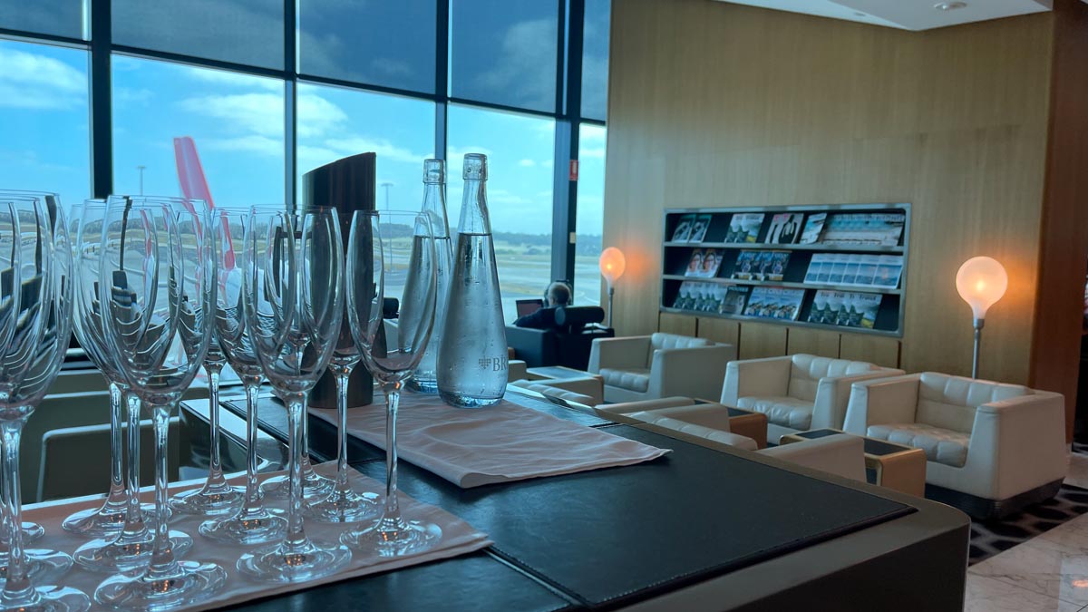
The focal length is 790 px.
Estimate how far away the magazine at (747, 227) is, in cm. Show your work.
Edges: (725, 241), (764, 213)
True size ≈ 43.7 cm
Size in pixels = √((764 − 725)² + (241 − 213)²) = 48 px
Distance from the camera = focal length × true size ÷ size in pixels = 790 × 43.7 ÷ 48 = 719.2 cm
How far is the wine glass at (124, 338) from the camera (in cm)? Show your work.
Edges: (143, 202), (114, 573)
True size ≈ 29.5 cm
Size in pixels = √((143 − 114)² + (573 − 202)²) = 372 px
Distance from the camera = focal length × true size ÷ size in pixels = 790 × 29.5 ÷ 372 = 62.6 cm
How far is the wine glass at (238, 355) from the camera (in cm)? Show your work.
Edges: (241, 211), (241, 544)
True size ≈ 29.2 cm
Size in pixels = 544 − 211 = 333 px
Distance from the camera = focal length × true size ÷ size in pixels = 790 × 29.2 ÷ 333 = 69.3 cm
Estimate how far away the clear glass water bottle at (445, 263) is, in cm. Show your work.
Edges: (440, 159), (427, 393)
True size ≈ 31.6 cm
Size in pixels = √((440 − 427)² + (393 − 159)²) = 234 px
Distance from the camera = focal length × true size ÷ size in pixels = 790 × 31.6 ÷ 234 = 106.7 cm
